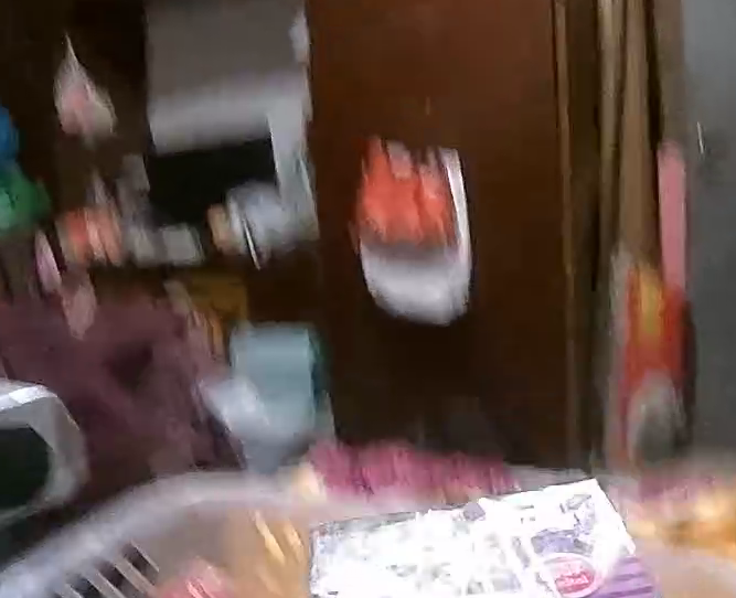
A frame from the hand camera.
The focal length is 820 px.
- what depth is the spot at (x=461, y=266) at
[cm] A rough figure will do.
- 237cm
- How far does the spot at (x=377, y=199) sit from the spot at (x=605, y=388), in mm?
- 907mm
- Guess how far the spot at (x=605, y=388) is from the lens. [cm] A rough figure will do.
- 246cm
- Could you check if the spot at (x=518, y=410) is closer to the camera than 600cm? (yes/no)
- Yes
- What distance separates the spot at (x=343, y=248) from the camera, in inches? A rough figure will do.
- 102in
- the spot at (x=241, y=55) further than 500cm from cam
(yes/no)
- No
